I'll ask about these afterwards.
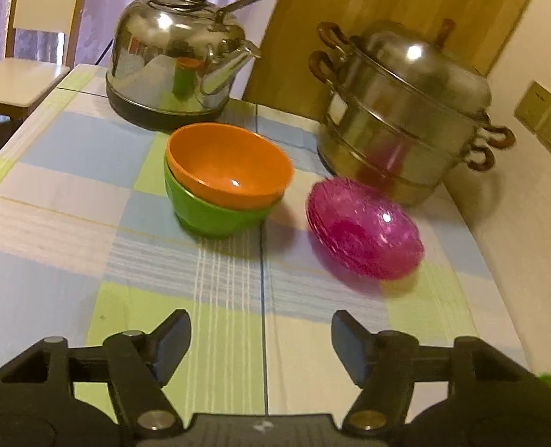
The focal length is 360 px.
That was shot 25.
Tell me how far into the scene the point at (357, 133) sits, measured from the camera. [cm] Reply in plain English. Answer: 56.2 centimeters from the camera.
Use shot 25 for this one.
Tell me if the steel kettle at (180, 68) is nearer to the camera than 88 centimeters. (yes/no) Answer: yes
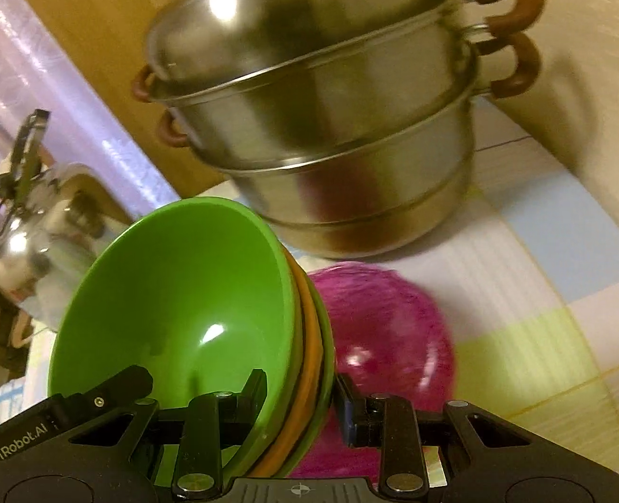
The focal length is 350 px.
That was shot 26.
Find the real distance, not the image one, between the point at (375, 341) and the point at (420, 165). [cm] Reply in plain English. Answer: Around 13.8 centimeters, point to point.
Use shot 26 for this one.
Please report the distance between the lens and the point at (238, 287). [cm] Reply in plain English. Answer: Depth: 17.9 centimeters.
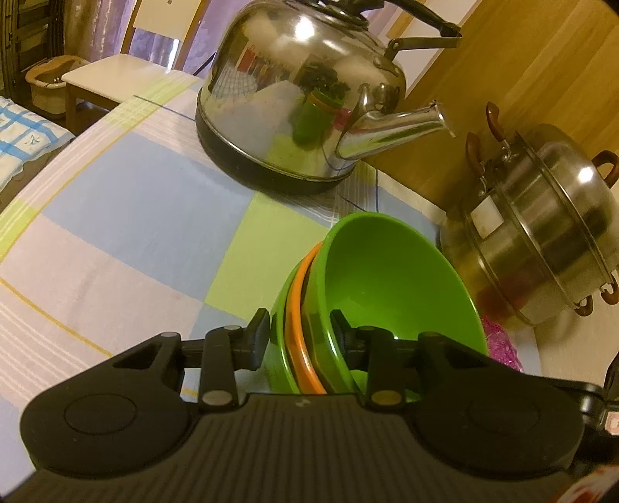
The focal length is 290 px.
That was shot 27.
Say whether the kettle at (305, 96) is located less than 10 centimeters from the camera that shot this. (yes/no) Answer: no
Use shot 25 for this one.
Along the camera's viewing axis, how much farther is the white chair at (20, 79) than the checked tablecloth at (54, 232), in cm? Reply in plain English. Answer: The white chair at (20, 79) is farther by 75.9 centimeters.
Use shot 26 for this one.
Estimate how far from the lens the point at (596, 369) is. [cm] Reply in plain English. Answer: The depth is 20.9 centimeters.
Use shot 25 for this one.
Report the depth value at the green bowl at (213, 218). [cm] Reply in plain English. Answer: Close to 39.0 centimeters.
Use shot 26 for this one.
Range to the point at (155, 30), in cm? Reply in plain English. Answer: It's 21.9 centimeters away.
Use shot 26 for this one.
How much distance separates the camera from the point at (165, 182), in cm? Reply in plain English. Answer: Its depth is about 52.3 centimeters.
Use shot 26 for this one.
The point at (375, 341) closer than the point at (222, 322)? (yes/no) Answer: no
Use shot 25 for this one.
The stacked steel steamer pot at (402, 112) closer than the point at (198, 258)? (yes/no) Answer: no
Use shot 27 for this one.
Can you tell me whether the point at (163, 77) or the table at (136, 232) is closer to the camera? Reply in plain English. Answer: Should be the table at (136, 232).
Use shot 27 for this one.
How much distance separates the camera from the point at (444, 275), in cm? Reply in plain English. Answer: Looks like 20.4 centimeters.
